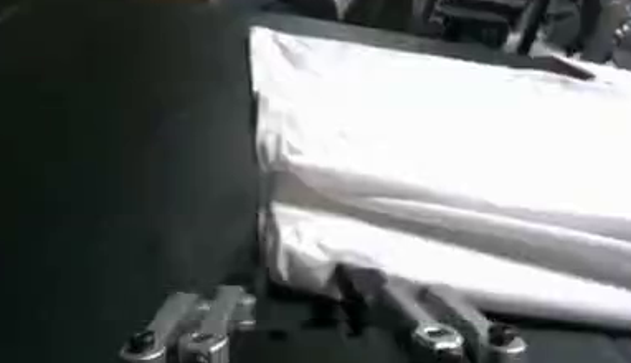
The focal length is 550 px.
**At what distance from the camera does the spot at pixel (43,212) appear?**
24.5 centimetres

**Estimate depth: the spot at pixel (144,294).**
21.9 centimetres

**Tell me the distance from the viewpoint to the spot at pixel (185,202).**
27.5 centimetres

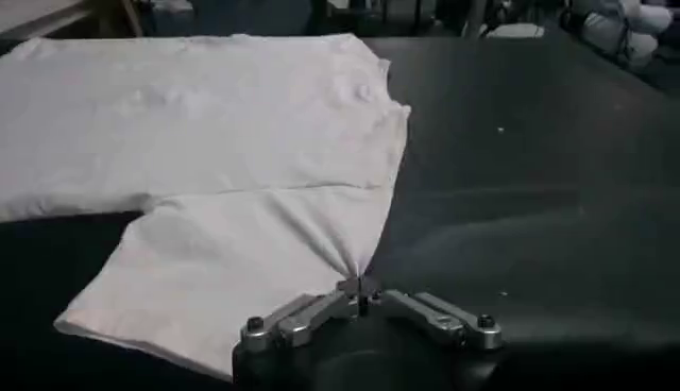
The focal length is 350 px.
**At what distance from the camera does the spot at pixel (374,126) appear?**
39.4 centimetres

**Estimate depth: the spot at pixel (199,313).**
21.9 centimetres

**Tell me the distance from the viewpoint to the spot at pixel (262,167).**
33.8 centimetres

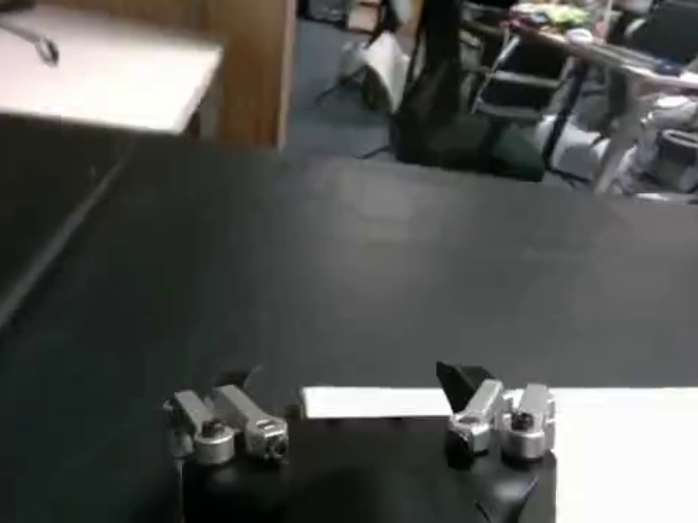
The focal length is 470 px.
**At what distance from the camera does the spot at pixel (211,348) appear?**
29.5 centimetres

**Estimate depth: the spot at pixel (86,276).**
32.6 centimetres

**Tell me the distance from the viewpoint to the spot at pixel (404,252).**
42.3 centimetres

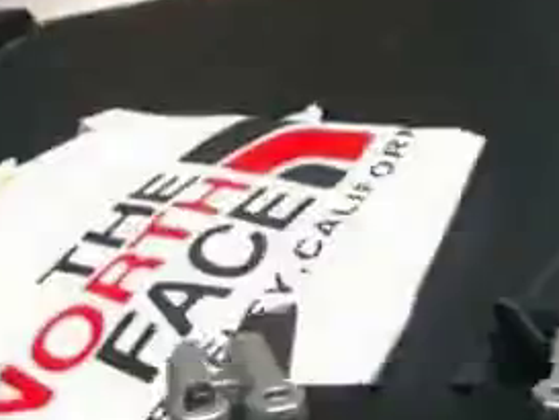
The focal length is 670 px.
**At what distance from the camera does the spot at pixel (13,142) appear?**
57.5 centimetres

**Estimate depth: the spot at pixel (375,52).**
44.6 centimetres

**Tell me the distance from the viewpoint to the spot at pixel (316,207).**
30.6 centimetres

